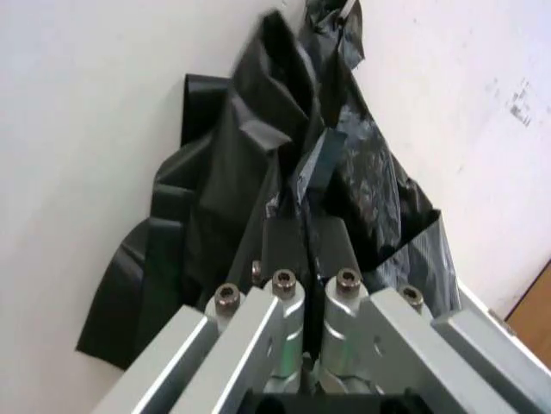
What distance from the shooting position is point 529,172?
63.4 cm

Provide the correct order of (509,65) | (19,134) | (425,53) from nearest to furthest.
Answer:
(19,134)
(425,53)
(509,65)

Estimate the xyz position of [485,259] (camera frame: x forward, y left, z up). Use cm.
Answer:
(68.9, -52.4, -9.4)

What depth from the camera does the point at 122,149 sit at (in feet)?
0.81

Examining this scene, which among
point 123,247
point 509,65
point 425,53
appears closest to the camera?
point 123,247

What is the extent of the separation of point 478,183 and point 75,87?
2.094ft

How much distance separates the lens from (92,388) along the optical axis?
12.50 inches

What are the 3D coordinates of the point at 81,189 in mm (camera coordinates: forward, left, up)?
(243, 171, 13)

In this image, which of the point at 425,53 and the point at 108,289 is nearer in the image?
the point at 108,289

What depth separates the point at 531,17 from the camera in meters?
0.45

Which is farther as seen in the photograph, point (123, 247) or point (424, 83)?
point (424, 83)

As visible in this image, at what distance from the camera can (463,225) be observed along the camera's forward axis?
1.877ft

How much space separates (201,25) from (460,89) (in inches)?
15.27

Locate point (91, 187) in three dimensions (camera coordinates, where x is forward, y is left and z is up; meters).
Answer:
(0.247, 0.164, 0.014)

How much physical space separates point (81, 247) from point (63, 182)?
0.163 ft

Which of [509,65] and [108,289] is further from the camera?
[509,65]

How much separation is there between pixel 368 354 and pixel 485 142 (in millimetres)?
560

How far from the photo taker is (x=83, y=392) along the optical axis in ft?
1.03

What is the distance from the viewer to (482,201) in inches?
22.51

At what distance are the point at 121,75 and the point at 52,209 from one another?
0.11 metres

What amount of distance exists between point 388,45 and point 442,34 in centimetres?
9.8

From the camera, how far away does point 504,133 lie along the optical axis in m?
0.52

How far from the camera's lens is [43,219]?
238 millimetres
